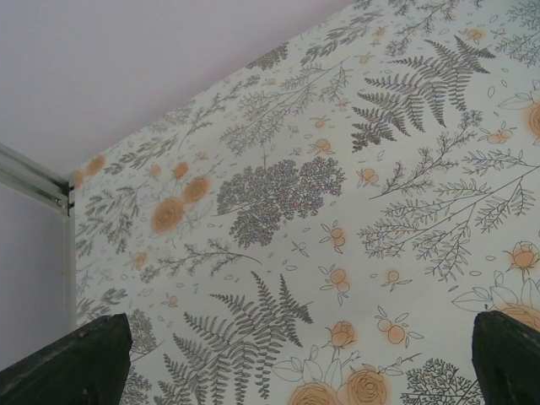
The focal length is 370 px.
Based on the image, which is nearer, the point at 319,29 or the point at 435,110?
the point at 435,110

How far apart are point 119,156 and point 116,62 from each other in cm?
11.3

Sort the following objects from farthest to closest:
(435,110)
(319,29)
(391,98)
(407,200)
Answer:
(319,29) > (391,98) > (435,110) > (407,200)

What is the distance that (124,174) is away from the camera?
1.484 ft

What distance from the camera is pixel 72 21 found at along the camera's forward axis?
0.372 m

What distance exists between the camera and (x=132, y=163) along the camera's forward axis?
45.5 cm

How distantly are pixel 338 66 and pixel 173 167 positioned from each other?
216mm

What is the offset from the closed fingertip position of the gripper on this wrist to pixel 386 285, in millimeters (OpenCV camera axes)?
(80, 28, 175)

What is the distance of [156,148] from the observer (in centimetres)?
44.9

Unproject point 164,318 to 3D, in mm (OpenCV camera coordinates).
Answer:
(-95, 105, 336)

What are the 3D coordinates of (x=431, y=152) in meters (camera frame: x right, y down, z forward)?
(0.138, -0.043, 0.304)

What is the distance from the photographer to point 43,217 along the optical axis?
48.2cm

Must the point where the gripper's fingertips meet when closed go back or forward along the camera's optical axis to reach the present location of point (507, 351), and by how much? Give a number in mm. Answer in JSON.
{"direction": "back", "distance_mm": 19}

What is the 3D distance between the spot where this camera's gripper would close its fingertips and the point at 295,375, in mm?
197

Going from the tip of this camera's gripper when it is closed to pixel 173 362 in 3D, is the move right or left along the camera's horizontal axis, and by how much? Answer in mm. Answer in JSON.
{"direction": "left", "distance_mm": 89}

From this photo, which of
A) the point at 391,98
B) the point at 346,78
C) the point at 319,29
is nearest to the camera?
the point at 391,98

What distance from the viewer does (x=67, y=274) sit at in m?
0.454

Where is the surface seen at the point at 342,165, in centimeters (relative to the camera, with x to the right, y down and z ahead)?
(6.7, -3.4, 33.3)

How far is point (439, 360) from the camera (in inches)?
9.25

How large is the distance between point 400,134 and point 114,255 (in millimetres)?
315

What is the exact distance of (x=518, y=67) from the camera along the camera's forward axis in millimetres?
305

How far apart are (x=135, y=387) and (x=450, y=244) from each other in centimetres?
28.4

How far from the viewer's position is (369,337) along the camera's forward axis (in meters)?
0.259

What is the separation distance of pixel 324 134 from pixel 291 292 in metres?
0.156

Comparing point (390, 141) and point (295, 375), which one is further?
point (390, 141)

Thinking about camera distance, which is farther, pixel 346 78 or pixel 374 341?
pixel 346 78

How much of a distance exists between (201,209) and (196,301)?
94 millimetres
